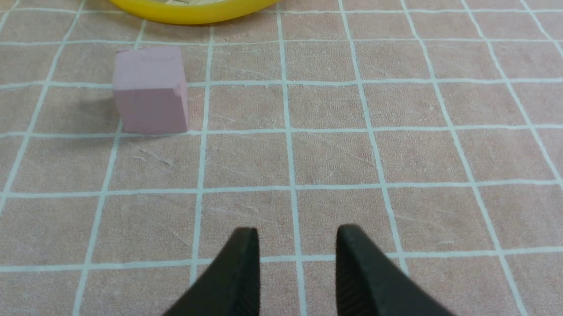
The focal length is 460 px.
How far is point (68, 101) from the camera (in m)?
0.276
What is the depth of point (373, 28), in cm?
33.2
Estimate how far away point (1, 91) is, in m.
0.280
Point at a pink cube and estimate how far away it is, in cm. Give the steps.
Position in the image: (149, 81)
Edges: (148, 48), (152, 134)
Apparent size = sqrt((152 - 148)^2 + (134 - 48)^2) = 86 px
Real size ≈ 4.8 cm
Depth = focal length * real size / apparent size = 460 * 4.8 / 86 = 25.7 cm
